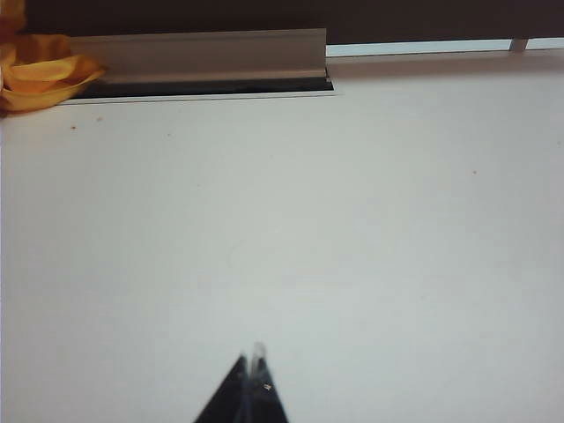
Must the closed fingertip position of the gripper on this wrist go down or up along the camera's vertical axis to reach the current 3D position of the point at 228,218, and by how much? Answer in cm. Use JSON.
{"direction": "up", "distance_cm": 3.3}

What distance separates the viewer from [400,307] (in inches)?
9.78

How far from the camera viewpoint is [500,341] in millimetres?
228

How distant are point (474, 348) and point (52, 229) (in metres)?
0.311

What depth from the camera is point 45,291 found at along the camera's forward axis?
0.873 feet

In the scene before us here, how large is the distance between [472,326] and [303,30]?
1.593 feet

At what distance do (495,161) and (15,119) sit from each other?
0.545m

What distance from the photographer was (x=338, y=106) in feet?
1.625

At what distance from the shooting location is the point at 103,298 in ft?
0.854

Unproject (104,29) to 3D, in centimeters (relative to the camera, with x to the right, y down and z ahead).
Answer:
(-27.2, -26.9, 59.1)

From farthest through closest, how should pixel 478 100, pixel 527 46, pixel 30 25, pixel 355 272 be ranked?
1. pixel 527 46
2. pixel 30 25
3. pixel 478 100
4. pixel 355 272

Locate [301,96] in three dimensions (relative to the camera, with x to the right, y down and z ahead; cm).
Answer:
(1.6, -15.1, 52.2)

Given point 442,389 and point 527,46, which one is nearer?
point 442,389

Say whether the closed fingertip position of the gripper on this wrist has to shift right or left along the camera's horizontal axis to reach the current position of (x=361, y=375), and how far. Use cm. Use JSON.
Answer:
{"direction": "right", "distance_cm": 4.8}

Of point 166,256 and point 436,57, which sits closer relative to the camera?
point 166,256

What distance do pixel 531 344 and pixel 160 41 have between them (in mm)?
577

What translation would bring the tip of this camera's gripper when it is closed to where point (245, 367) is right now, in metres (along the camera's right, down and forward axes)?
(-0.015, 0.047, 0.123)

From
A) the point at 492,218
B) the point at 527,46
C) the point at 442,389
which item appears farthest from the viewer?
the point at 527,46

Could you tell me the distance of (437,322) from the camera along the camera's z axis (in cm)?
23.9

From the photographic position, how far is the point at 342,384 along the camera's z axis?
21.0 centimetres

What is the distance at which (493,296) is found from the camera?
25.3cm

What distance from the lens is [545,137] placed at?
0.417m

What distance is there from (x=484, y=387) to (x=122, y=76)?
1.980 ft

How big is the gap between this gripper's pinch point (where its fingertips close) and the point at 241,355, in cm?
13.7

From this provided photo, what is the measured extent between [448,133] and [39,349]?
0.406 metres

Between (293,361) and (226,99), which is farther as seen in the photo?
(226,99)

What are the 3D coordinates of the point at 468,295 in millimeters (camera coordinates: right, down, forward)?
(113, 53, 254)
